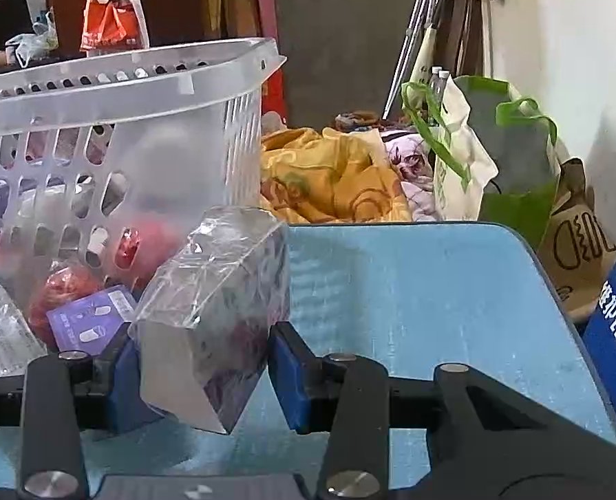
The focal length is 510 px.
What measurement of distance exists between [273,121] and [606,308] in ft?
7.266

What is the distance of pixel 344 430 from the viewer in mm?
76

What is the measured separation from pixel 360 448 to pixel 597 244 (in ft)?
2.904

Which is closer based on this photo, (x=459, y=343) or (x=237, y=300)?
(x=237, y=300)

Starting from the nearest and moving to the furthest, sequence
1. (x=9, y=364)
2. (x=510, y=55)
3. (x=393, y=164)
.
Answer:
(x=9, y=364) < (x=393, y=164) < (x=510, y=55)

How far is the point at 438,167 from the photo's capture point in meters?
0.917

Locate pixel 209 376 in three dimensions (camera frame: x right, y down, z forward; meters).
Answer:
(-0.022, 0.030, 0.118)

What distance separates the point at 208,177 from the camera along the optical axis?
22.2cm

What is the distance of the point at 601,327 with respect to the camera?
54.1cm

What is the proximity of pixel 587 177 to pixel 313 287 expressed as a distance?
831mm

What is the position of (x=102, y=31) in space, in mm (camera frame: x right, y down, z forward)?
(-944, -1037, 2139)

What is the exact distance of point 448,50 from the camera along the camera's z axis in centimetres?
155.4

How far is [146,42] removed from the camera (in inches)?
85.92

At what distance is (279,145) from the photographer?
1291 mm

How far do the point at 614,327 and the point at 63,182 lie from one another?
0.565m

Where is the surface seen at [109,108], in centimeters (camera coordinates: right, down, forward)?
(-7.4, -5.4, 17.9)

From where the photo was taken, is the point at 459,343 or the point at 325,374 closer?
the point at 325,374

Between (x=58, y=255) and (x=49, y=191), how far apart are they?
0.119 feet

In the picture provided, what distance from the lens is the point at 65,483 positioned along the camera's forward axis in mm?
55

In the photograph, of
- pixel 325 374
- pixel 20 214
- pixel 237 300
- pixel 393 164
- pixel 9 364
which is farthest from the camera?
pixel 393 164

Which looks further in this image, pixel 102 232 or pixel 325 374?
pixel 102 232

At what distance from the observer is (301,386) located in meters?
0.102

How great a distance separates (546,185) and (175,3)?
2.045 m
